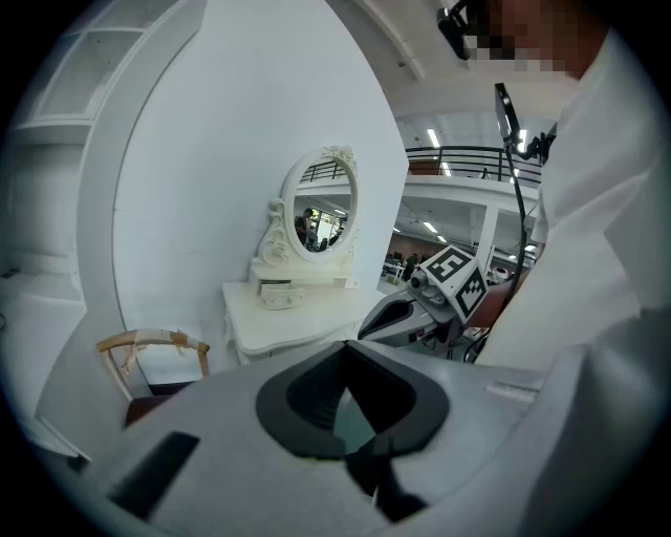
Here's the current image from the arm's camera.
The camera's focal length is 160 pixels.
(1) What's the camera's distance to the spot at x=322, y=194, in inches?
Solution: 38.2 inches.
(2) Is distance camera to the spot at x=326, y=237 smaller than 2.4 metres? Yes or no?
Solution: Yes.
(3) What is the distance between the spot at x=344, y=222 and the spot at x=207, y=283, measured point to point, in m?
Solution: 0.972 metres
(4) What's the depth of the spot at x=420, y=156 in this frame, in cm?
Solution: The spot at x=420, y=156 sits about 361.8 centimetres away.
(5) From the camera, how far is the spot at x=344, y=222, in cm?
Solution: It's about 118.5 centimetres away.
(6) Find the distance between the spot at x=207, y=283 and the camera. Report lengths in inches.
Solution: I'd say 25.0 inches.
